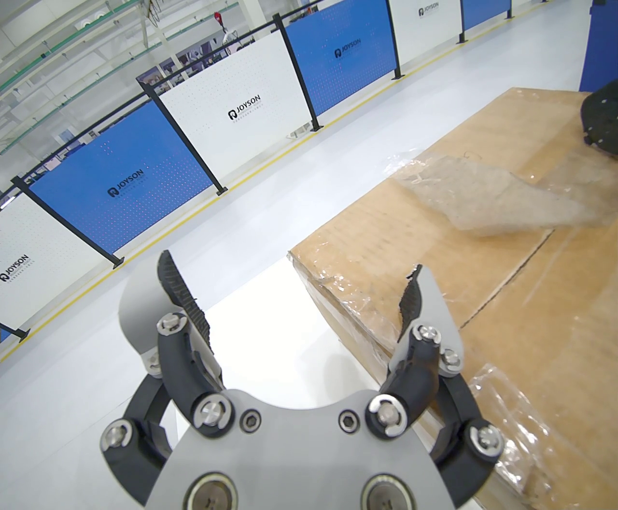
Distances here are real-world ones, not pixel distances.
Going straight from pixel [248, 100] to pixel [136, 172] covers 1.3 m.
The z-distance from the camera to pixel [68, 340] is 1.9 m.
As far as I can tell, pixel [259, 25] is 2.3 m from the camera.
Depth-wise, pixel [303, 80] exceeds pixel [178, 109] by 0.4 m.
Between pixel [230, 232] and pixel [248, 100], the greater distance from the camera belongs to pixel [248, 100].
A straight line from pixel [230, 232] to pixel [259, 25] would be 2.2 m long.
